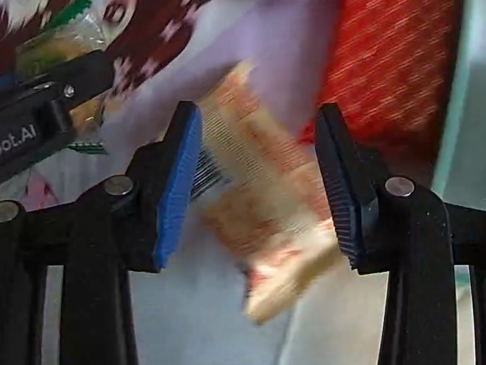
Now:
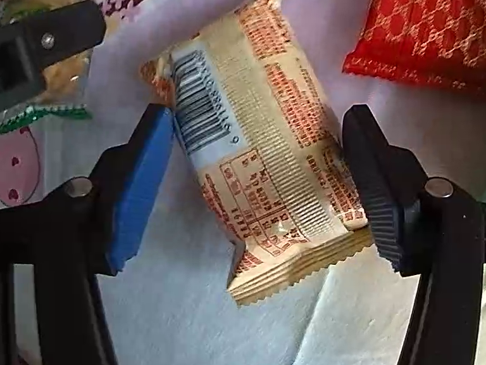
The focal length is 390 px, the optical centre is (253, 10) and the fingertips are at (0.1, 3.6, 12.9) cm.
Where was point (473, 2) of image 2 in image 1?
[408, 79]
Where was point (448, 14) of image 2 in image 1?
[386, 91]
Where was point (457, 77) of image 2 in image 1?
[395, 143]
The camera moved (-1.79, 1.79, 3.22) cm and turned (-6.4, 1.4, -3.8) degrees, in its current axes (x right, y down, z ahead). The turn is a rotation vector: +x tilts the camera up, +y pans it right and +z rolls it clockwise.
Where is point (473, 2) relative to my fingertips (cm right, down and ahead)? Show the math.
In image 1: (408, 79)
Lens distortion: too large to triangulate
Depth by eye ≈ 11.8 cm
Right of the camera ≈ 7.5 cm
Down from the camera ≈ -0.2 cm
From the fingertips = (right, down, depth) - fingertips = (7.5, -0.2, 11.8) - (0.1, 3.6, 12.9) = (7.4, -3.8, -1.1) cm
Would the fingertips close on that exact spot? no
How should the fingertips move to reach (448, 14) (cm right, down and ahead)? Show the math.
In image 1: (386, 91)
Lens distortion: too large to triangulate
Depth by eye ≈ 12.0 cm
Right of the camera ≈ 6.6 cm
Down from the camera ≈ 0.2 cm
From the fingertips = (right, down, depth) - fingertips = (6.6, 0.2, 12.0) - (0.1, 3.6, 12.9) = (6.5, -3.4, -0.9) cm
Would the fingertips close on that exact spot? no
